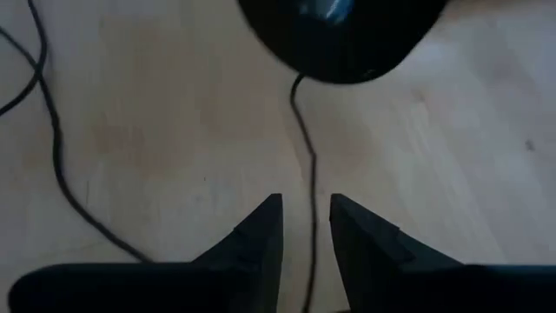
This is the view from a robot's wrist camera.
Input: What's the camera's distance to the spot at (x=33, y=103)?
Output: From where the picture was taken, the spot at (x=33, y=103) is about 13.6 centimeters away.
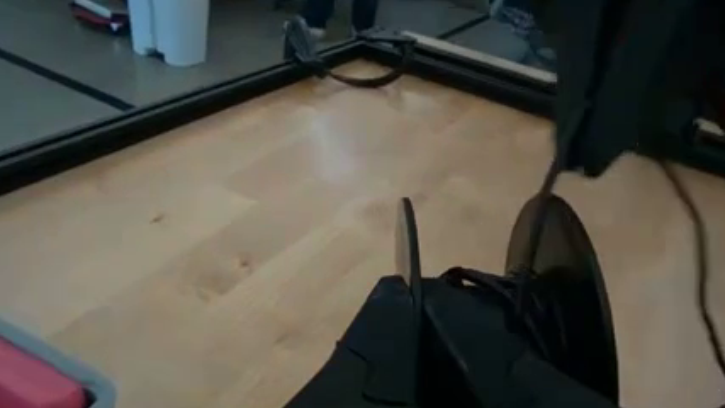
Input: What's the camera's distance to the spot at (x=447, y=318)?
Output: From where the picture was taken, the spot at (x=447, y=318) is about 8.5 centimeters away.
